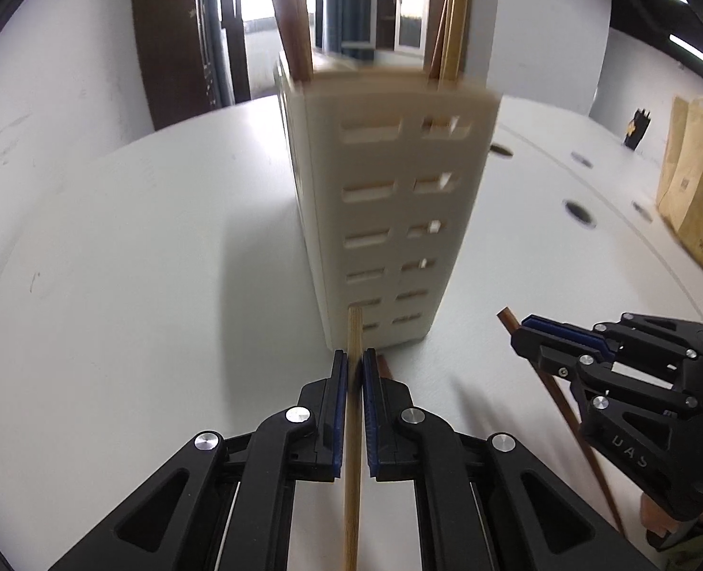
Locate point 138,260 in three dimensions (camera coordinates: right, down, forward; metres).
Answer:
(-0.237, -0.029, 0.261)

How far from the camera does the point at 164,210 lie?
319 mm

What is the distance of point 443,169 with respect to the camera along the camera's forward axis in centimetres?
10.4

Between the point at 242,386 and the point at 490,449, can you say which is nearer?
the point at 490,449

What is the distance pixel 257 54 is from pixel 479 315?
10.768 feet

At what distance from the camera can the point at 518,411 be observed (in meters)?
0.168

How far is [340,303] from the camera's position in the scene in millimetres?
139

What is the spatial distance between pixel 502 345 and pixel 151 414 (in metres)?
0.274

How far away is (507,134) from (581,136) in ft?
1.562

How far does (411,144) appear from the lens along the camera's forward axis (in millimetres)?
91

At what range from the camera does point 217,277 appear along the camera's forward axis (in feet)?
0.803

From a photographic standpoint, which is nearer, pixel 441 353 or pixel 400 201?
pixel 400 201

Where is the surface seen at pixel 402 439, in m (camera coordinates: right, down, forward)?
(0.014, 0.043, 0.072)

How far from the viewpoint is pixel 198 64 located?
1.329 meters

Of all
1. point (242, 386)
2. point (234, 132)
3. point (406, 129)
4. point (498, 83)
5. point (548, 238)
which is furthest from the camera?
point (498, 83)

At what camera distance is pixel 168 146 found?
1.569 ft

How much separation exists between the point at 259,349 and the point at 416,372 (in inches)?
4.45

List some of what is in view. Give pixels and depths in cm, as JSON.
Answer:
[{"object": "light bamboo chopstick", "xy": [352, 451], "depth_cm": 10.9}, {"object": "cream utensil holder", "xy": [382, 222], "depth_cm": 10.5}]
